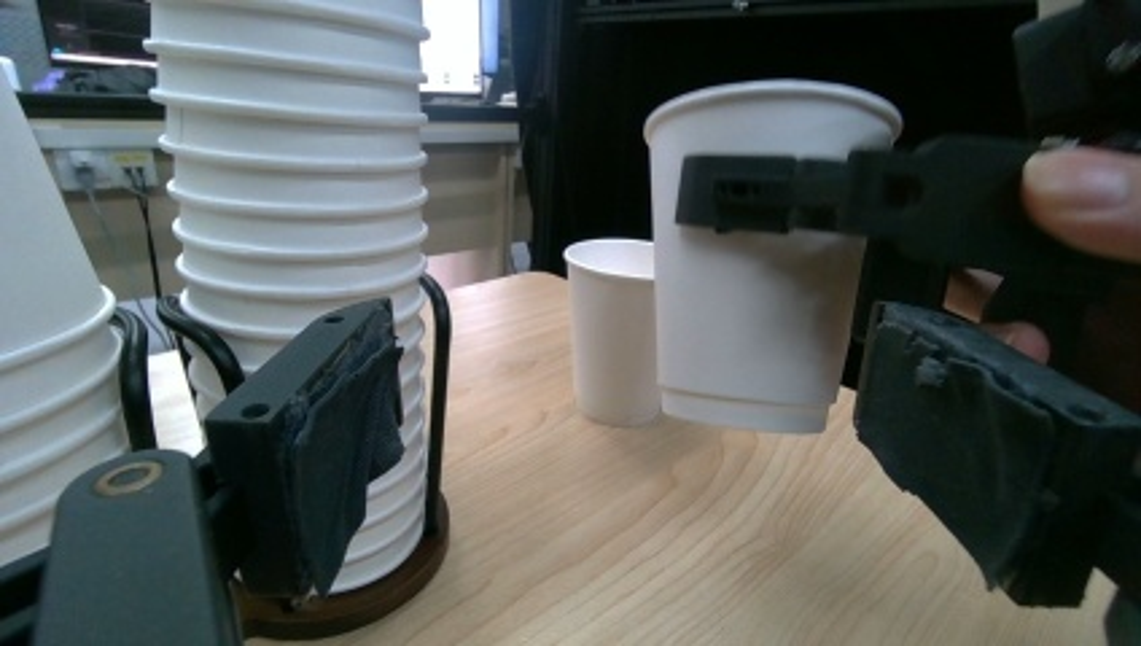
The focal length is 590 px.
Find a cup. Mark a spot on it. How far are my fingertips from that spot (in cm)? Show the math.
Where the fingertips would meet: pixel (623, 356), depth ≈ 11.2 cm
Cup: pixel (754, 289), depth ≈ 18.6 cm
Forward = object depth - fingertip depth = 18.6 - 11.2 = 7.4 cm
Right of the fingertips ≈ 4.9 cm
Down from the fingertips ≈ -1.7 cm
Total distance = sqrt(forward^2 + right^2 + down^2) = sqrt(7.4^2 + 4.9^2 + (-1.7)^2) = 9.0 cm
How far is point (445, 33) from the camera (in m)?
1.967
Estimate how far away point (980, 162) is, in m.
0.136
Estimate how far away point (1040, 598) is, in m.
0.069
